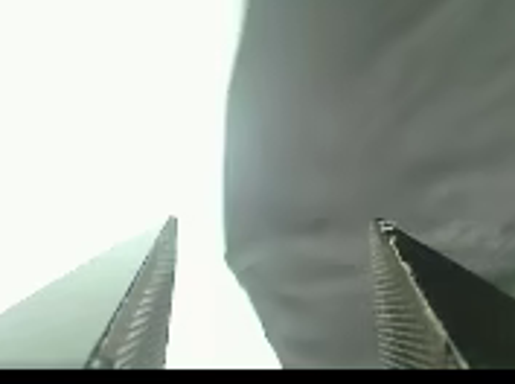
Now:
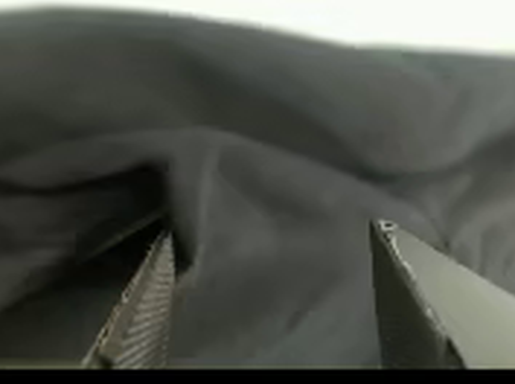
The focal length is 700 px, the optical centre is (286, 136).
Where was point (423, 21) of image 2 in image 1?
out of view
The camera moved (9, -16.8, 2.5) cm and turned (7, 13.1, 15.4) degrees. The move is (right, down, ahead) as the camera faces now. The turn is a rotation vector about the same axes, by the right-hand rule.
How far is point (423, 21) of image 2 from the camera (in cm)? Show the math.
Match in image 1: out of view, so can't triangulate
Depth by eye ~ 28.8 cm
